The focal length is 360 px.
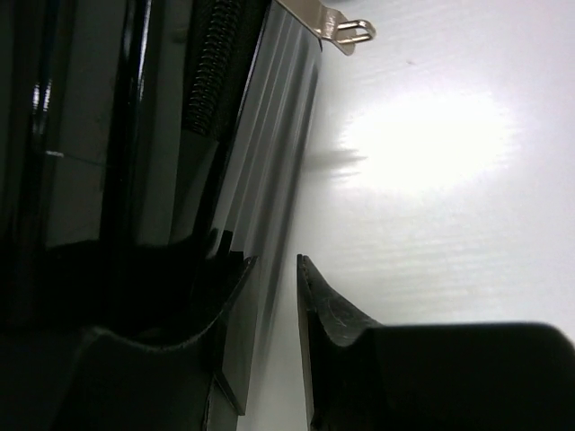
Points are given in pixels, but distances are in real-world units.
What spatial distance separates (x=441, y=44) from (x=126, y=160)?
192mm

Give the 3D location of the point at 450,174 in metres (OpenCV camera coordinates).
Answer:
(0.089, -0.025, 0.200)

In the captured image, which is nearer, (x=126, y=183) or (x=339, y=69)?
(x=126, y=183)

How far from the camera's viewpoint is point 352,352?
0.044 meters

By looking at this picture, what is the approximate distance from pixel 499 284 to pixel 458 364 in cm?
18.9

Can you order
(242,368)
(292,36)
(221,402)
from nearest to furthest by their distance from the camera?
(221,402), (242,368), (292,36)

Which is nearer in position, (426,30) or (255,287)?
(255,287)

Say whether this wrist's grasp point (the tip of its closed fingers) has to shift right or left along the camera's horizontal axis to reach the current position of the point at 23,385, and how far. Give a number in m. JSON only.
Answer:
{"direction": "left", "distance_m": 0.019}

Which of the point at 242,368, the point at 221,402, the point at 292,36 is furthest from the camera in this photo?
the point at 292,36

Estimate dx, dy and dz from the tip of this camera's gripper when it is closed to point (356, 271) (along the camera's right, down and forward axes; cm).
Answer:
(4.3, 1.1, 5.7)

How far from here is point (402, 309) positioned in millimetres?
201

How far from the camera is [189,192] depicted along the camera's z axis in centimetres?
12.3

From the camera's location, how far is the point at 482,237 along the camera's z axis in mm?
196

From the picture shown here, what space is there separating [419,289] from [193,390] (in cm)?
16.4

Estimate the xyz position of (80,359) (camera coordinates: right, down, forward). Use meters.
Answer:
(-0.021, 0.014, 0.035)

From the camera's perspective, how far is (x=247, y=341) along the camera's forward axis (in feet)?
0.422

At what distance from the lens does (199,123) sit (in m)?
0.124

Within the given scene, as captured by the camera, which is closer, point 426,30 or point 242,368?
point 242,368

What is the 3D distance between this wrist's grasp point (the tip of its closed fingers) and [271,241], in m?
0.047

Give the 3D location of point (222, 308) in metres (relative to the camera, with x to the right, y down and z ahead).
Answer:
(-0.018, 0.023, 0.091)

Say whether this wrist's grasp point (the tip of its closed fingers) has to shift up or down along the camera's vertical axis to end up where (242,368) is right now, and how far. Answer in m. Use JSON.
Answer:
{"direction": "down", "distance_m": 0.029}

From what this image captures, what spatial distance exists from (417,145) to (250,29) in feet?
0.377

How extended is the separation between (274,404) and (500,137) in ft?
0.660

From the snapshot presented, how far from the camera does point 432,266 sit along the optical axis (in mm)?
199

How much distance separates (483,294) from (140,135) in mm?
186

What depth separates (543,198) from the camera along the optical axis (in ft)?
0.633

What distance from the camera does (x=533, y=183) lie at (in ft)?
0.637
